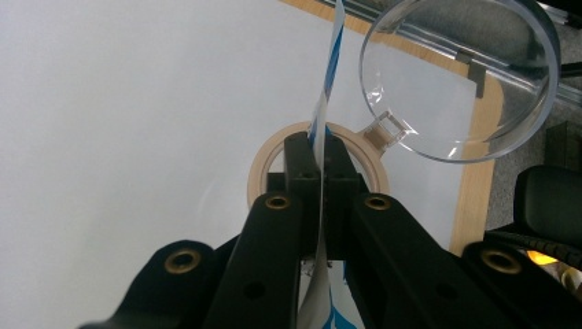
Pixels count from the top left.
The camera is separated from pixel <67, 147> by 9.4 in.
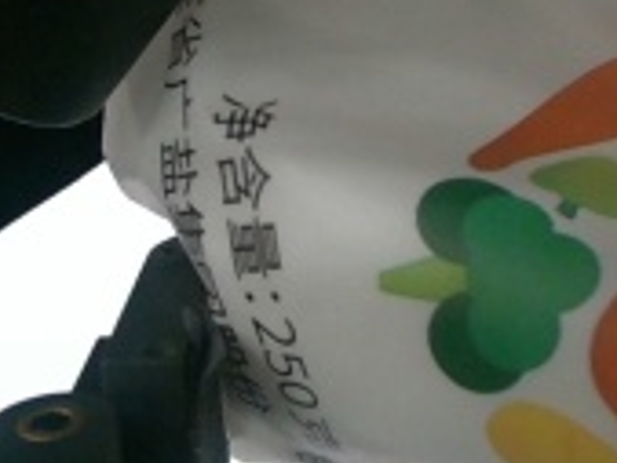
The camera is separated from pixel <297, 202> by 3.2 in.
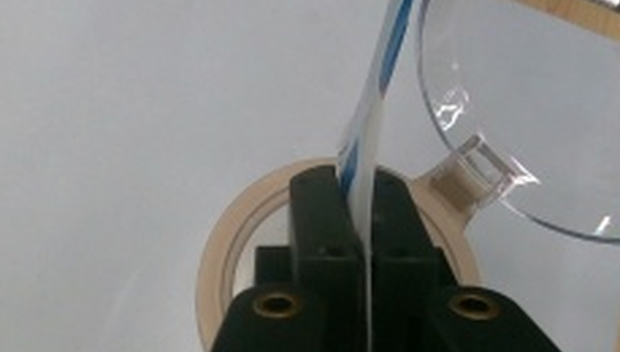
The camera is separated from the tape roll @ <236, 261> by 6.2 in.
